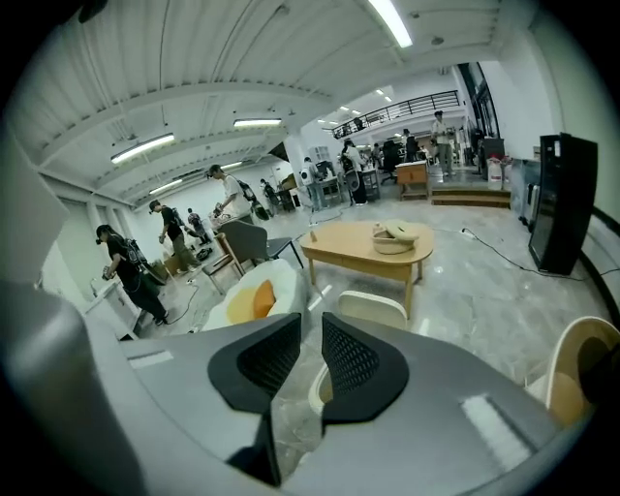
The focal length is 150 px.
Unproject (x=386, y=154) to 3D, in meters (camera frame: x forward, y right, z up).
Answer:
(3.446, 2.129, 2.480)

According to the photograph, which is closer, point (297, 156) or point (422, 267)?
point (422, 267)

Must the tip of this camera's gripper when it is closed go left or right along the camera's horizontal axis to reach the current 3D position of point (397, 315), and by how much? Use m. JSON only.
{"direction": "right", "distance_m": 0.208}

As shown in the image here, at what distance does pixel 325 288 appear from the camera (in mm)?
1285

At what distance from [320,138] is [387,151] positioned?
2476mm

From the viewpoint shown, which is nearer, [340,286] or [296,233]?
[340,286]

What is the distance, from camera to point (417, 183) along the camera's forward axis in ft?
8.156

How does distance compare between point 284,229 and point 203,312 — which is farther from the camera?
point 284,229

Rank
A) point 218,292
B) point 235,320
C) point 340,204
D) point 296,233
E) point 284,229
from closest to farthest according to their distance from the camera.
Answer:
1. point 235,320
2. point 218,292
3. point 296,233
4. point 284,229
5. point 340,204

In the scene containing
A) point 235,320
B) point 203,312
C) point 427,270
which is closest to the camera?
point 235,320

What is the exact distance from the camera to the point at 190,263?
282.5 centimetres

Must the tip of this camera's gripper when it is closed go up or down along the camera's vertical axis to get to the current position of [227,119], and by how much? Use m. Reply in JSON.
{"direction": "up", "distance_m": 2.807}

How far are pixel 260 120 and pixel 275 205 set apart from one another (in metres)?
2.858

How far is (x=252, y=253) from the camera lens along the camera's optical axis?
1.250 m

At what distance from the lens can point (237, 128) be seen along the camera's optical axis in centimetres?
298.5

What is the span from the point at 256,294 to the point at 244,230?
500mm

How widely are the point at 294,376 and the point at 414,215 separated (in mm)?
2506

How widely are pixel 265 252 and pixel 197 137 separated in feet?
12.072

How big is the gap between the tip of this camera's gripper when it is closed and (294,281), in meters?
0.779

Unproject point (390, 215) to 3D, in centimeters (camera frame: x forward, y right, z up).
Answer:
(227.6, 137.7, 47.0)

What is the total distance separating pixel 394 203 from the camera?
276.6 centimetres

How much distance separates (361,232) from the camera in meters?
1.039

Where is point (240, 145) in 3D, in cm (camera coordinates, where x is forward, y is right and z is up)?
(405.5, -229.3, 323.3)

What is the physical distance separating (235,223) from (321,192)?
3338 millimetres

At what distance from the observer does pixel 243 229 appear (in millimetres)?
1092

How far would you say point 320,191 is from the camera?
3978 mm

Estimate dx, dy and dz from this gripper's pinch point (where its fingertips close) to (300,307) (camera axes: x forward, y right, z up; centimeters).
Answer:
(68.4, -4.5, -31.5)
